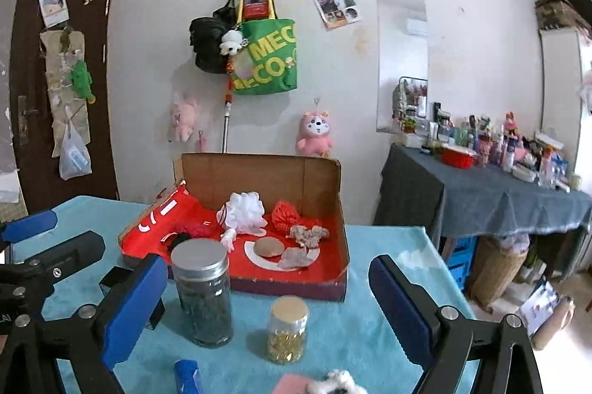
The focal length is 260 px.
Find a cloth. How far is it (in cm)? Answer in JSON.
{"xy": [352, 337], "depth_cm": 27.5}
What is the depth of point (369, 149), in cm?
135.9
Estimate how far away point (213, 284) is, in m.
0.234
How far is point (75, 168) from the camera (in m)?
1.202
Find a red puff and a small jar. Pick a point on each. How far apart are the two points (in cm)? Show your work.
Red puff: at (284, 216), depth ≈ 50.7 cm
Small jar: at (199, 260), depth ≈ 23.4 cm
Gap in the image plane ≈ 9.8 cm
Depth gap = 50.7 − 23.4 = 27.3 cm
Total distance = √(gap in the image plane² + depth gap²) = √(9.8² + 27.3²) = 29.0 cm
